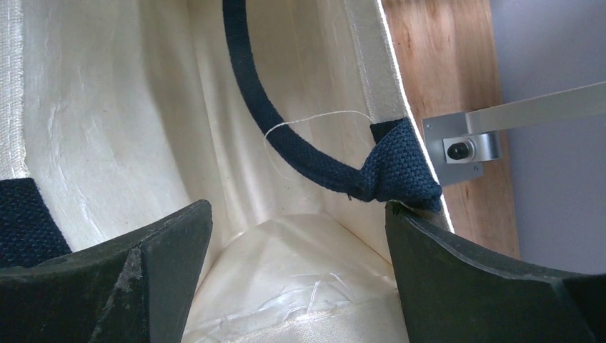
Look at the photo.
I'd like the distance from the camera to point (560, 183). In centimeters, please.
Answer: 43.5 centimeters.
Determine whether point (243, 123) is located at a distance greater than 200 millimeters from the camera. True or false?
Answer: True.
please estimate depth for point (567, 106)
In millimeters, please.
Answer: 287 millimeters.
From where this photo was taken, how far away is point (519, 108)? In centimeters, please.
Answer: 33.1 centimeters.
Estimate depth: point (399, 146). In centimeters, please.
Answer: 11.7 centimeters.
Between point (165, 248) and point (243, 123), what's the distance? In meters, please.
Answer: 0.253 meters.
